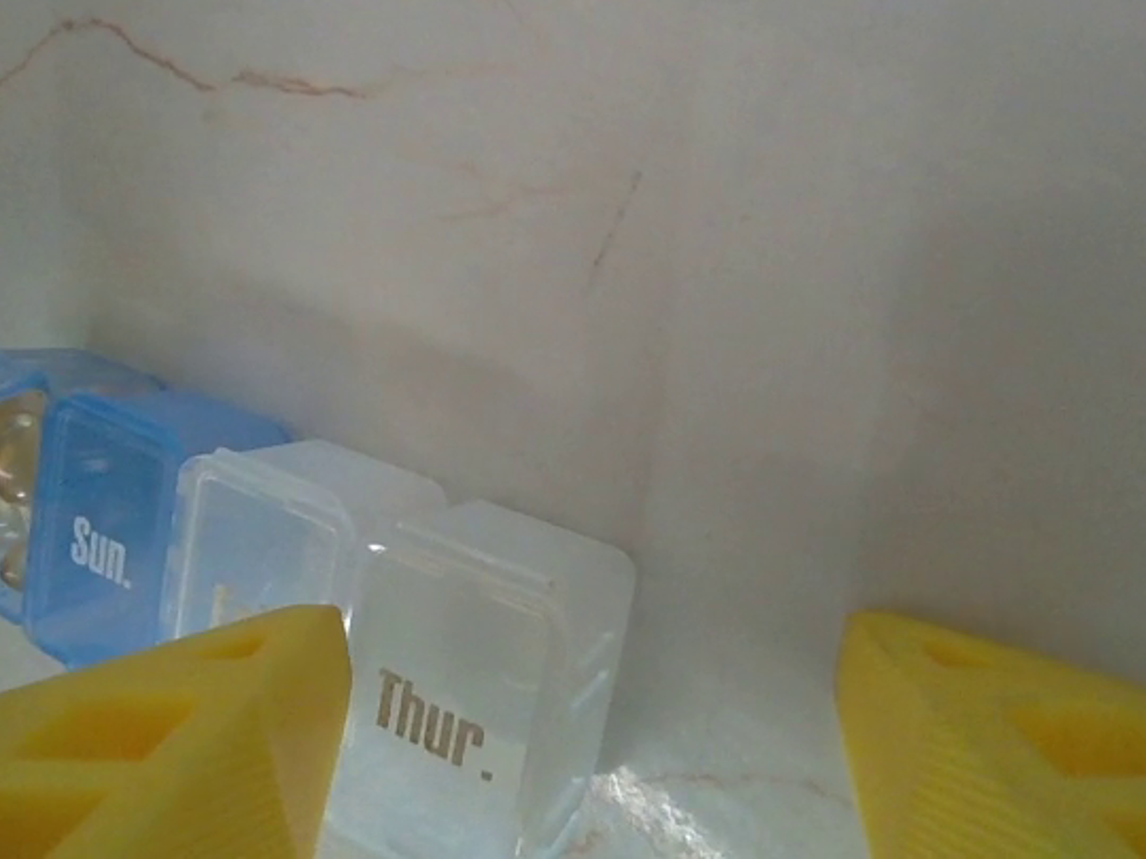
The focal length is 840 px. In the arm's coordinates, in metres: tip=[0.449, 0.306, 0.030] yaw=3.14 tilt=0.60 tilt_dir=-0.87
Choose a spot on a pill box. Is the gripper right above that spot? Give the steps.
Pill box: at (279, 552)
Going straight down, the gripper lands at: (593, 647)
Error right in the image ≈ -0.037 m
Error up in the image ≈ 0.009 m
Image right, in the arm's axes = (cos(yaw), sin(yaw)) = (cos(3.14), sin(3.14)) = (-1.000, 0.002)
Image up, in the arm's axes = (-sin(yaw), cos(yaw)) = (-0.002, -1.000)
Move = error right * image right + error up * image up = -0.037 * (-1.000, 0.002) + 0.009 * (-0.002, -1.000) = (0.037, -0.009) m
Target = tip + move = (0.449, 0.306) + (0.037, -0.009) = (0.486, 0.297) m
Distance to move = sqrt(0.037^2 + (-0.009)^2) = 0.038 m
Lined up (within 0.02 m)? 0.038 >= 0.02, so no
